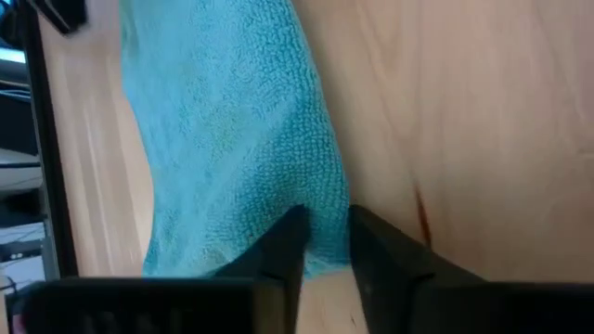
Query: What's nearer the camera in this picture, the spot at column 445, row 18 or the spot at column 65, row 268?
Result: the spot at column 445, row 18
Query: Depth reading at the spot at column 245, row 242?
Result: 129 mm
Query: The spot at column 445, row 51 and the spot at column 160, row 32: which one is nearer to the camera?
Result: the spot at column 445, row 51
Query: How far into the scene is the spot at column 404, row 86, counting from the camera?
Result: 95 mm
